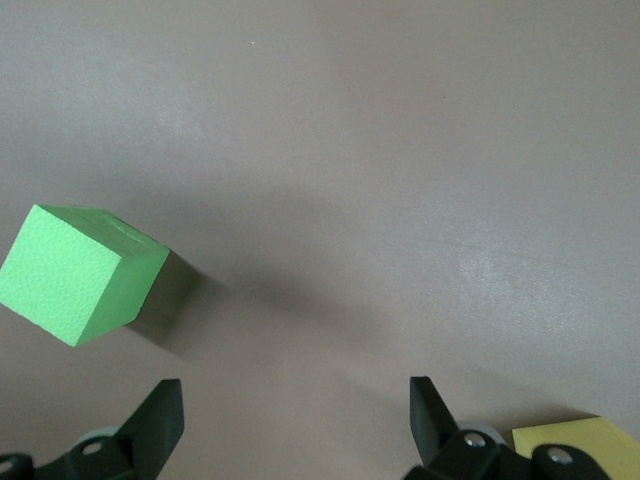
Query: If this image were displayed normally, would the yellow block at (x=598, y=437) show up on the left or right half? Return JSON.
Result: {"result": "right"}
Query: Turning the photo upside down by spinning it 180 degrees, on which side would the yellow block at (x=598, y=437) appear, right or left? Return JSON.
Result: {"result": "left"}
